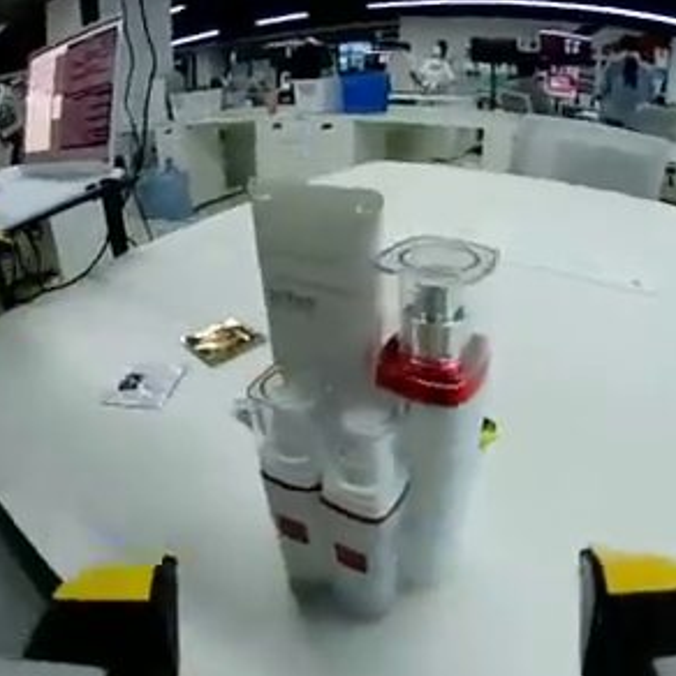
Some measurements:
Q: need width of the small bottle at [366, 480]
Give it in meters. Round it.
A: 0.03 meters
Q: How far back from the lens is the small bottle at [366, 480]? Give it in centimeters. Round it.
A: 16 centimeters
